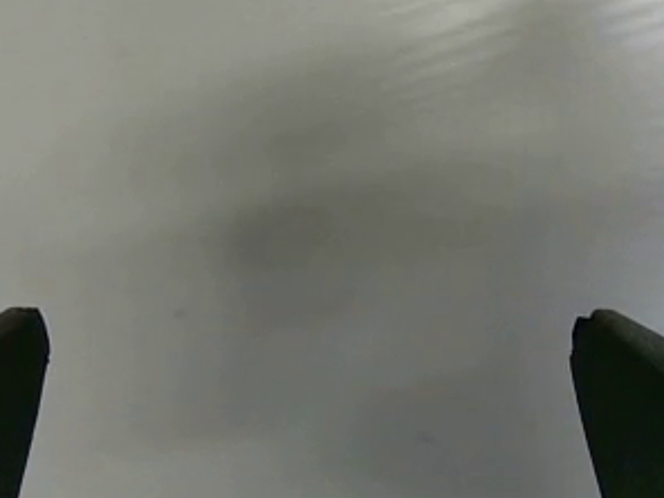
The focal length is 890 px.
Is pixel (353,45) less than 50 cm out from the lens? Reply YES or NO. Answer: YES
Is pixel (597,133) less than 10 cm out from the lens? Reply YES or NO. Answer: NO
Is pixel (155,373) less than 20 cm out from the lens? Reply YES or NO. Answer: NO
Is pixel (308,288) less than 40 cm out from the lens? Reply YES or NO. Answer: YES
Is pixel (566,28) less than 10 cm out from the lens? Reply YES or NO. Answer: NO
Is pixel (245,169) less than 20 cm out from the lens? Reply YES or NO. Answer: NO
